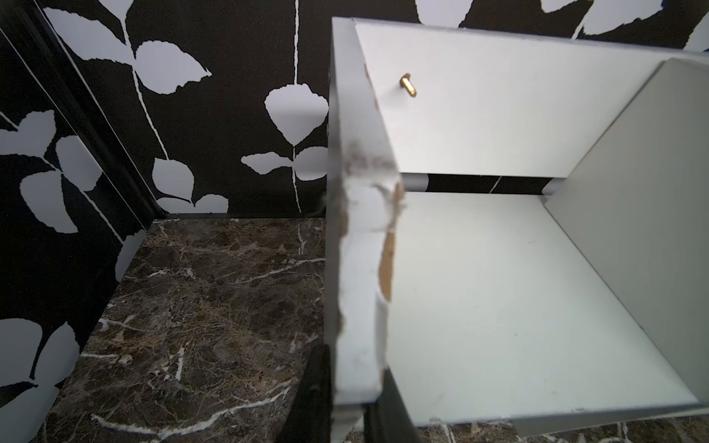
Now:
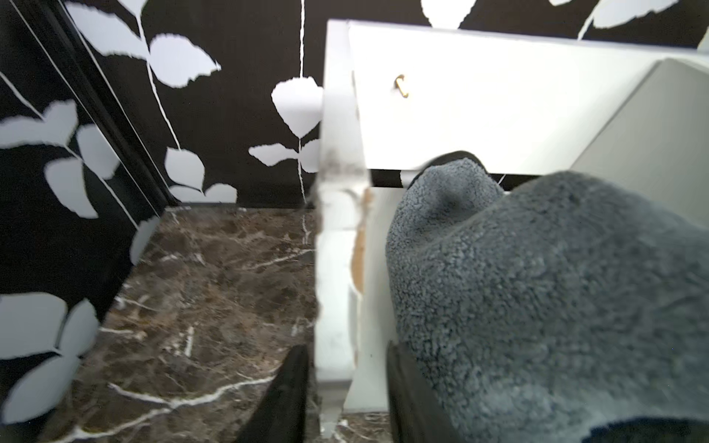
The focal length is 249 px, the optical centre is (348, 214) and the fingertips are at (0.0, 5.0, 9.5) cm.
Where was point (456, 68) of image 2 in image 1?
[465, 71]
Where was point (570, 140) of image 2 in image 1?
[573, 144]
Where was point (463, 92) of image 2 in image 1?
[472, 96]
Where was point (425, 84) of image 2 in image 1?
[431, 84]
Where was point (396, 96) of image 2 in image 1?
[403, 95]
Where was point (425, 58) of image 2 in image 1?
[433, 62]
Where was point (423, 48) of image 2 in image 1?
[429, 48]
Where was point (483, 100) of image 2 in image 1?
[492, 104]
